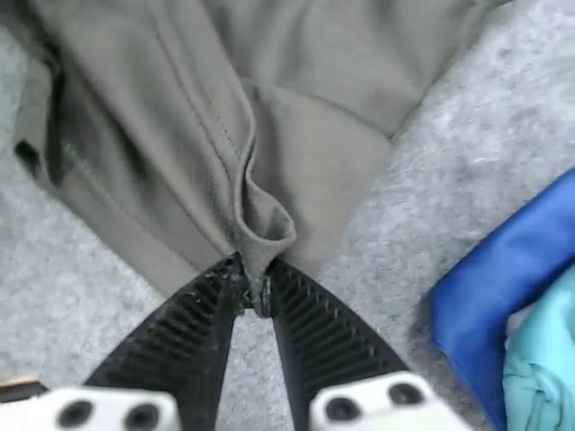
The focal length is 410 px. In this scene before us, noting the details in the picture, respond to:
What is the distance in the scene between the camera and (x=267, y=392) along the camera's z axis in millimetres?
195

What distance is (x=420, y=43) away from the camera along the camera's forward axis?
6.38 inches

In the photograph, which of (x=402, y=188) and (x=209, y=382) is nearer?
(x=209, y=382)

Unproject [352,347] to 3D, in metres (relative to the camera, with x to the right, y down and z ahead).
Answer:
(0.016, 0.031, 0.091)

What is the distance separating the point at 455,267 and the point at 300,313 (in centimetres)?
11.2

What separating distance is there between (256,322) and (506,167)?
0.434ft

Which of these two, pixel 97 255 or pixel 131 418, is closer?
pixel 131 418

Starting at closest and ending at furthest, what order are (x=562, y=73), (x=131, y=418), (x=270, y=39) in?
(x=131, y=418) < (x=270, y=39) < (x=562, y=73)

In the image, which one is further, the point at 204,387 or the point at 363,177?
the point at 363,177

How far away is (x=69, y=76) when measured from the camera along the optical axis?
0.145 metres

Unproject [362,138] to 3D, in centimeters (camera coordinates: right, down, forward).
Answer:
(3.1, -2.7, 15.9)

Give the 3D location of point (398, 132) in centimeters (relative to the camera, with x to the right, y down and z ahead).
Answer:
(4.8, -3.2, 17.0)

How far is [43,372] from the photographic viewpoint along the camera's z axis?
17.7 centimetres

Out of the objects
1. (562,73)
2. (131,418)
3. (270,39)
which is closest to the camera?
(131,418)

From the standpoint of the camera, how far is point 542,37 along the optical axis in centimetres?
17.3

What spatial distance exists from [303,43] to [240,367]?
143 mm

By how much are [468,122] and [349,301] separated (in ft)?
0.311

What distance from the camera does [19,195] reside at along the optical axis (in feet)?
0.521

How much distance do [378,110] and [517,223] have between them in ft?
0.270

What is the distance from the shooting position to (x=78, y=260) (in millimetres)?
168

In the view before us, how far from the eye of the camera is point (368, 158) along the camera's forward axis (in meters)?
0.160

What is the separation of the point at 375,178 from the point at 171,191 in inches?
3.36

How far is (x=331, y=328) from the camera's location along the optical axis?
9.8 centimetres
